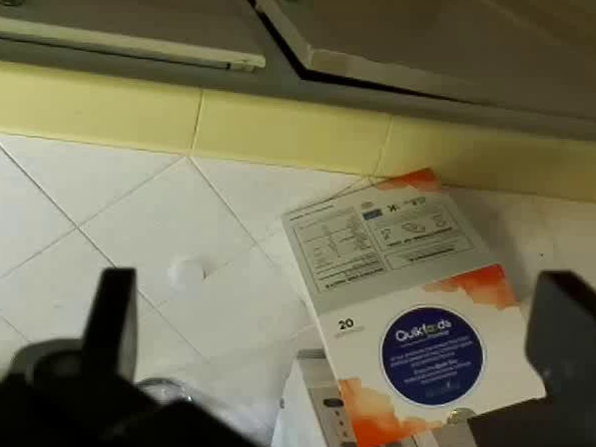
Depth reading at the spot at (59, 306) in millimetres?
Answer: 634 mm
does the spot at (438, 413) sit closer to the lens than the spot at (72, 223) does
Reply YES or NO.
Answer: YES
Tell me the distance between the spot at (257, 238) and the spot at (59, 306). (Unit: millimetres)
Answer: 187 mm
